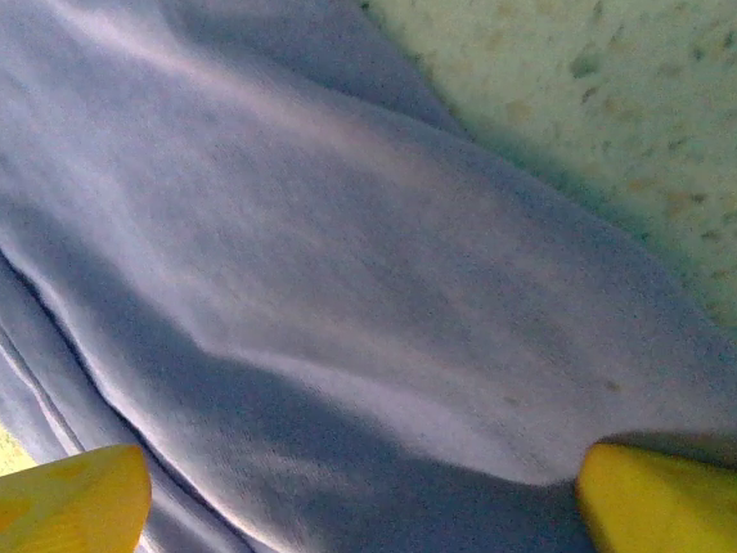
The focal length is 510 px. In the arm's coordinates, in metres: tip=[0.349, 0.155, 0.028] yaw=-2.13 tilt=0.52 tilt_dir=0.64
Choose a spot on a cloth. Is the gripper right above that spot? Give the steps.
Cloth: pixel (237, 257)
Going straight down, the gripper lands at: (396, 435)
Error right in the image ≈ -0.036 m
Error up in the image ≈ 0.035 m
Image right, in the arm's axes = (cos(yaw), sin(yaw)) = (cos(-2.13), sin(-2.13)) = (-0.531, -0.848)
Image up, in the arm's axes = (-sin(yaw), cos(yaw)) = (0.848, -0.531)
Move = error right · image right + error up · image up = -0.036 · (-0.531, -0.848) + 0.035 · (0.848, -0.531) = (0.049, 0.012) m
New position = tip + move = (0.349, 0.155) + (0.049, 0.012) = (0.398, 0.167) m
Distance to move = √(0.049² + 0.012²) = 0.050 m
Lined up (within 0.02 m)? 0.050 ≥ 0.02, so no
